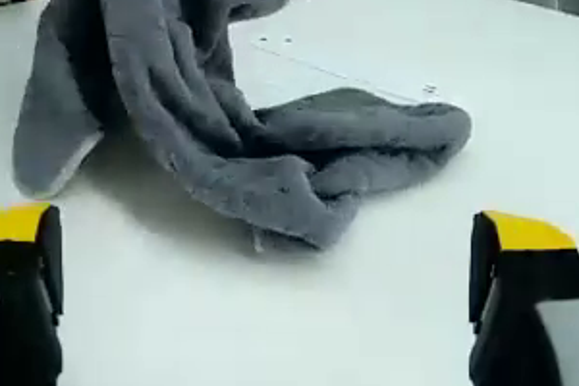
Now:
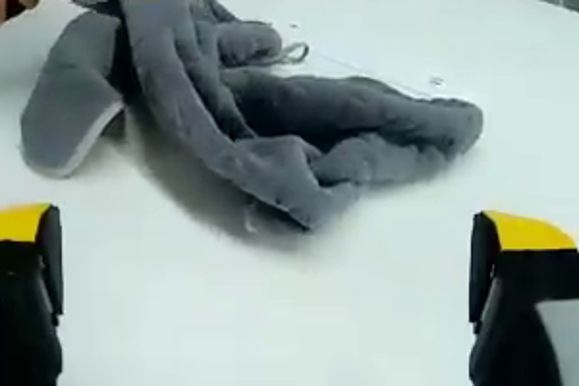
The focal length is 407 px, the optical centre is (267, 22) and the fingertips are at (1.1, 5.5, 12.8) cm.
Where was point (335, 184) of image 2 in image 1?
[335, 197]
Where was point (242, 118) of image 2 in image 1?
[232, 130]
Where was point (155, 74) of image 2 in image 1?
[141, 97]
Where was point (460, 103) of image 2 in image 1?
[448, 108]
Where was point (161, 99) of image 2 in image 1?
[147, 119]
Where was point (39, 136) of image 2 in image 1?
[27, 156]
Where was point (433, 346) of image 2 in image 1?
[431, 351]
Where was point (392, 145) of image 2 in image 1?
[383, 155]
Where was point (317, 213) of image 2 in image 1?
[311, 226]
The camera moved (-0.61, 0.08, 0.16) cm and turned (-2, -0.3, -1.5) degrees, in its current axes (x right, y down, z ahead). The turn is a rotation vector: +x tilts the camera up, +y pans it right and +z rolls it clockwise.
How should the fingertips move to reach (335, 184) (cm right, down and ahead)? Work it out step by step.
Match in image 1: (335, 197)
Lens distortion: too large to triangulate
Depth by eye ≈ 24.3 cm
Right of the camera ≈ 4.3 cm
Down from the camera ≈ 10.3 cm
From the fingertips = (right, down, depth) - fingertips = (4.3, 10.3, 24.3) - (1.1, 5.5, 12.8) = (3.2, 4.8, 11.5) cm
Between the fingers? no
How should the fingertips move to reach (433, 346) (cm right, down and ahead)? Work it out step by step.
Match in image 1: (431, 351)
Lens distortion: too large to triangulate
Depth by eye ≈ 13.9 cm
Right of the camera ≈ 8.1 cm
Down from the camera ≈ 15.8 cm
From the fingertips = (right, down, depth) - fingertips = (8.1, 15.8, 13.9) - (1.1, 5.5, 12.8) = (7.0, 10.3, 1.1) cm
Between the fingers? no
